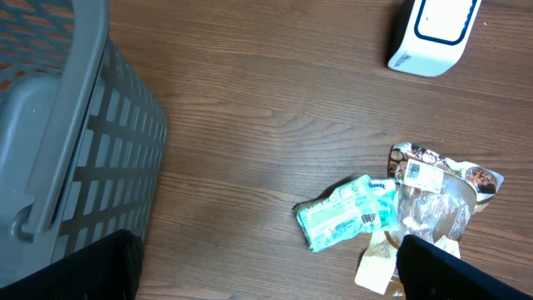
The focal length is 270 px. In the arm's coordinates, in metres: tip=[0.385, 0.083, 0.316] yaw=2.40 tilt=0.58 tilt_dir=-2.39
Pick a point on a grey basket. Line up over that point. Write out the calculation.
Grey basket: at (84, 119)
Going straight down, the gripper lands at: (256, 197)
Offset right in the image ~ -0.103 m
Offset up in the image ~ 0.058 m
Image right, in the arm's axes = (cos(yaw), sin(yaw)) = (cos(2.40), sin(2.40)) = (-0.737, 0.675)
Image up, in the arm's axes = (-sin(yaw), cos(yaw)) = (-0.675, -0.737)
Move = offset right * image right + offset up * image up = -0.103 * (-0.737, 0.675) + 0.058 * (-0.675, -0.737) = (0.037, -0.112) m
Goal = tip + move = (0.385, 0.083) + (0.037, -0.112) = (0.422, -0.029) m
Length of the move = sqrt(0.037**2 + (-0.112)**2) = 0.118 m
Lined up before moving (within 0.02 m)? 0.118 >= 0.02, so no
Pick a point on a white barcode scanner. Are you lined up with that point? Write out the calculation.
White barcode scanner: at (435, 21)
Going straight down, the gripper lands at: (256, 197)
Offset right in the image ~ 0.248 m
Offset up in the image ~ 0.247 m
Image right, in the arm's axes = (cos(yaw), sin(yaw)) = (cos(2.40), sin(2.40)) = (-0.737, 0.675)
Image up, in the arm's axes = (-sin(yaw), cos(yaw)) = (-0.675, -0.737)
Move = offset right * image right + offset up * image up = 0.248 * (-0.737, 0.675) + 0.247 * (-0.675, -0.737) = (-0.350, -0.015) m
Goal = tip + move = (0.385, 0.083) + (-0.350, -0.015) = (0.035, 0.068) m
Length of the move = sqrt((-0.350)**2 + (-0.015)**2) = 0.350 m
Lined up (within 0.02 m)? 0.350 >= 0.02, so no
